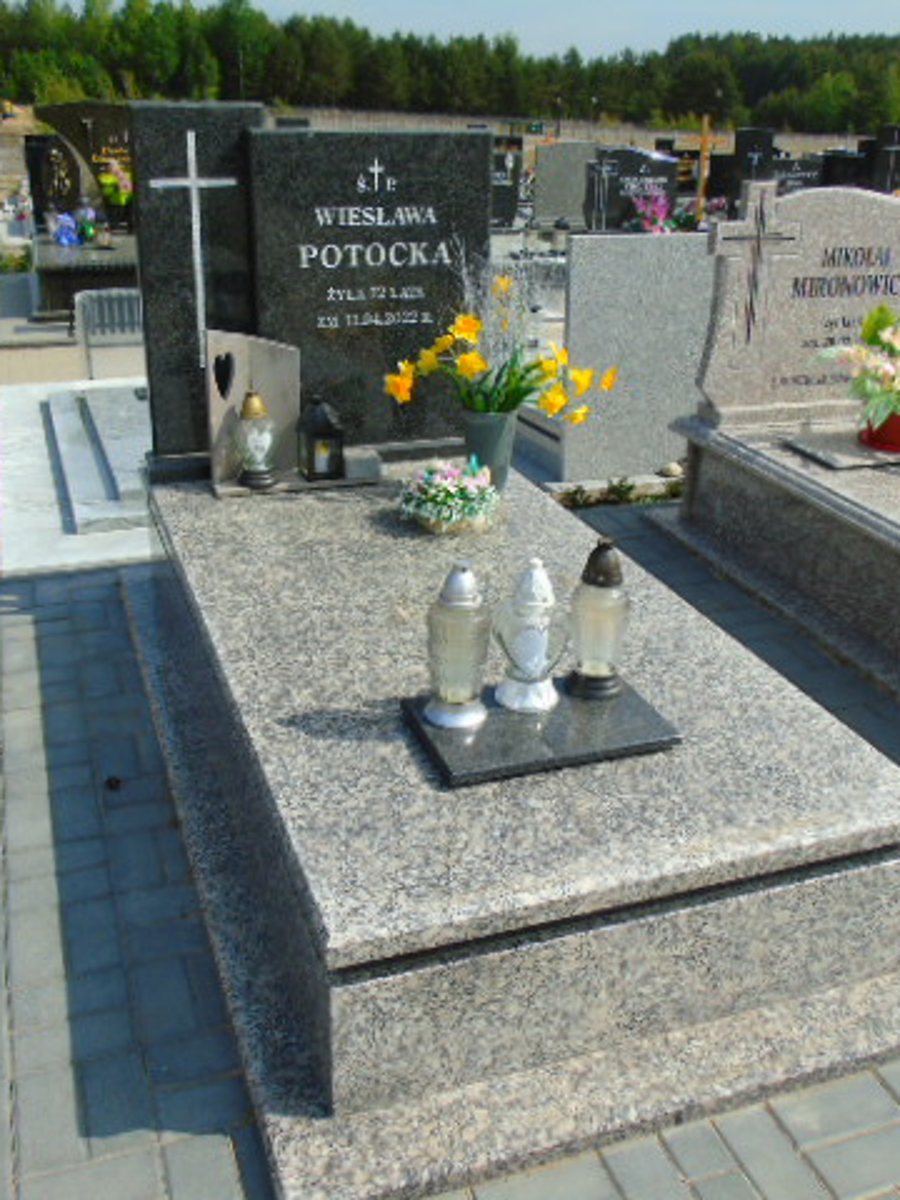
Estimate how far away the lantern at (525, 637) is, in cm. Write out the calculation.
Endpoints: (531, 558), (529, 715)
Real span: about 28.7 cm
Span in the image = sqrt((531 - 529)^2 + (715 - 558)^2) = 157 px
Focal length: about 1150 px
Depth = focal length * real span / span in the image = 1150 * 28.7 / 157 = 210.2 cm
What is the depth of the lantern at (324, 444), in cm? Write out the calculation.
Endpoints: (319, 398), (323, 480)
Real span: about 23.3 cm
Span in the image = sqrt((323 - 319)^2 + (480 - 398)^2) = 82 px
Depth = focal length * real span / span in the image = 1150 * 23.3 / 82 = 326.8 cm
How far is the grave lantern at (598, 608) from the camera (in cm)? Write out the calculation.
Endpoints: (604, 538), (595, 699)
Real span: about 30.0 cm
Span in the image = sqrt((604 - 595)^2 + (699 - 538)^2) = 161 px
Depth = focal length * real span / span in the image = 1150 * 30.0 / 161 = 214.3 cm
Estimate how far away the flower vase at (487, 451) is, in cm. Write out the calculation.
Endpoints: (500, 412), (500, 491)
Real span: about 22.4 cm
Span in the image = 491 - 412 = 79 px
Depth = focal length * real span / span in the image = 1150 * 22.4 / 79 = 326.1 cm
